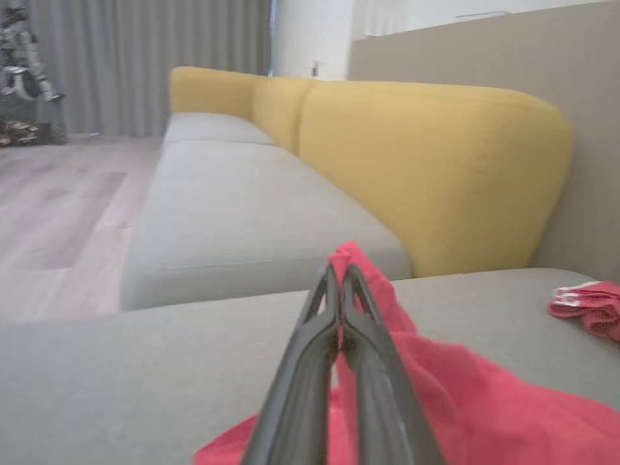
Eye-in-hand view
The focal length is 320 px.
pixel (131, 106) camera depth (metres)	3.25
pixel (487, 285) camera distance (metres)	0.48
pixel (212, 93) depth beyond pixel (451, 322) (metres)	2.26
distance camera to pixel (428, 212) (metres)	0.70
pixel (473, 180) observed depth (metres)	0.60
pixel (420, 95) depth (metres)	0.77
